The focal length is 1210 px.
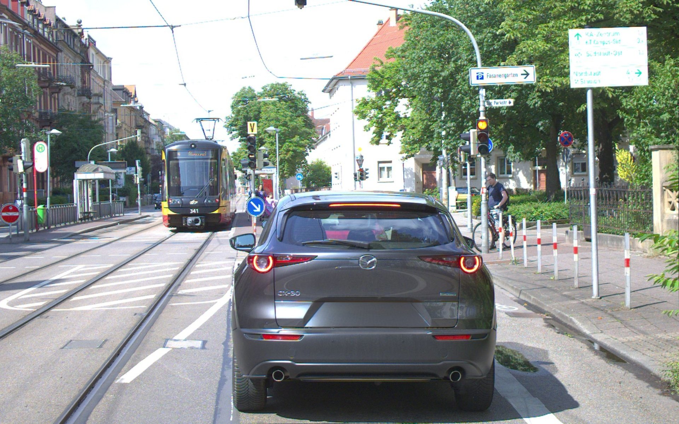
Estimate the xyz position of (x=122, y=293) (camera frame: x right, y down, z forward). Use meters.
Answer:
(-3.21, 1.27, 18.07)

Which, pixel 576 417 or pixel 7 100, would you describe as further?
pixel 7 100

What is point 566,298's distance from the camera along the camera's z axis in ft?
54.2

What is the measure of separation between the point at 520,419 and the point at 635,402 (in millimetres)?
1346

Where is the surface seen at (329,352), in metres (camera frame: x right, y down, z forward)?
(-0.05, 0.90, 7.59)

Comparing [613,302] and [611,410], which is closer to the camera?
[611,410]

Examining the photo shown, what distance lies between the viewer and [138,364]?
1054cm

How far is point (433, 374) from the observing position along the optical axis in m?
7.66

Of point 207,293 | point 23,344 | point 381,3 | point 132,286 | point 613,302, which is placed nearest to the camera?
point 23,344

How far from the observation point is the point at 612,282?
18298mm

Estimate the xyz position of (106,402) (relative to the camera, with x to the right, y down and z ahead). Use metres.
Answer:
(-1.63, 1.37, 8.56)

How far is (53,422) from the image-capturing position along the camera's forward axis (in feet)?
26.2

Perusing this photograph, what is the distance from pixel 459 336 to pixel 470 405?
58 centimetres

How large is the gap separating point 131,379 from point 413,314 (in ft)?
10.0

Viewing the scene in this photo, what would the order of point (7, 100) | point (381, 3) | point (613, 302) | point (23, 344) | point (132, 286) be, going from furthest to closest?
point (7, 100) > point (381, 3) > point (132, 286) > point (613, 302) > point (23, 344)

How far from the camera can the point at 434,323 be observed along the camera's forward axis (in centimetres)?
766

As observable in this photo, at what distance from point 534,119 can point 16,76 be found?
34.2m

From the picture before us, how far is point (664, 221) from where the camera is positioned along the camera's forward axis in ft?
76.4

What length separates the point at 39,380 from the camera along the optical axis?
9835mm

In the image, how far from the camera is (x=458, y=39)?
154ft

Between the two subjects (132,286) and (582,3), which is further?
(582,3)

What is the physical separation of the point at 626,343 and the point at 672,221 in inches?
411

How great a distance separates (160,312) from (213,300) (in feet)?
4.79
